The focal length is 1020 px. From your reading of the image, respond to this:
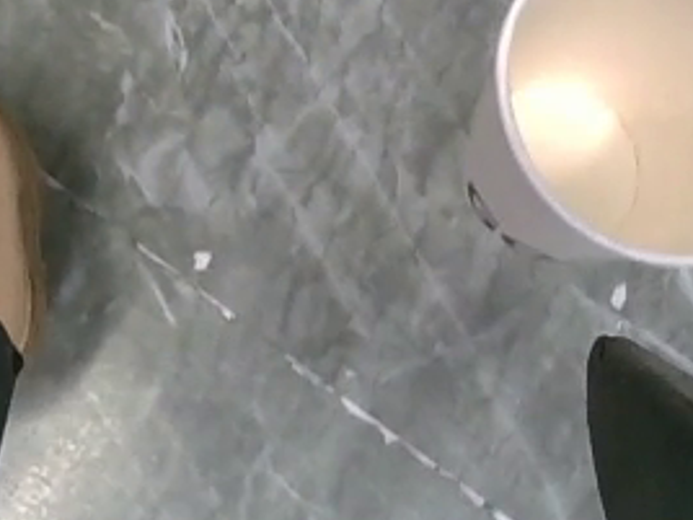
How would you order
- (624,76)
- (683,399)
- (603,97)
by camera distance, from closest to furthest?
(683,399) < (624,76) < (603,97)

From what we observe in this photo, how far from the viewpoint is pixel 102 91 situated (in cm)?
34.1

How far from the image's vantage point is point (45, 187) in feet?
1.099

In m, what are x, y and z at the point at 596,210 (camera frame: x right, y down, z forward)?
(0.086, -0.017, 0.351)

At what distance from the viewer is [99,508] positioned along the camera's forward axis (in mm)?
325

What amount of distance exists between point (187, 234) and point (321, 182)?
1.91 inches

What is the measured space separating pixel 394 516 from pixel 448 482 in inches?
0.83

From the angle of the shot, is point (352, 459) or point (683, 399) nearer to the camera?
point (683, 399)

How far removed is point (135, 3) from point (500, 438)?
0.631 ft

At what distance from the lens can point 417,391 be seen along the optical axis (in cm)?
33.9

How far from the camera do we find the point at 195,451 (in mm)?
330

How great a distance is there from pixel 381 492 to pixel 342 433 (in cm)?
2.3

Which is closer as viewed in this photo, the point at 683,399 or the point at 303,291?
the point at 683,399

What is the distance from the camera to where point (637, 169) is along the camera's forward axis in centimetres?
35.1

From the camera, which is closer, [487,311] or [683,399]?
[683,399]

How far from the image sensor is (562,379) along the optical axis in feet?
1.129

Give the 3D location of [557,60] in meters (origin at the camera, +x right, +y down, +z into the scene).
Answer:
(0.068, -0.065, 0.327)

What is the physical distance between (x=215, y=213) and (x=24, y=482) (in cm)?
10.6

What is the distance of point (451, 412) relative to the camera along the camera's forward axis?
339 millimetres

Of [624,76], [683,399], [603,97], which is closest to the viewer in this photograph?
[683,399]

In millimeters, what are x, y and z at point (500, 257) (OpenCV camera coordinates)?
(52, -1, 347)

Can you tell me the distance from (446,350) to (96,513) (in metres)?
0.125

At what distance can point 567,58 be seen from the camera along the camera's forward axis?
1.065ft
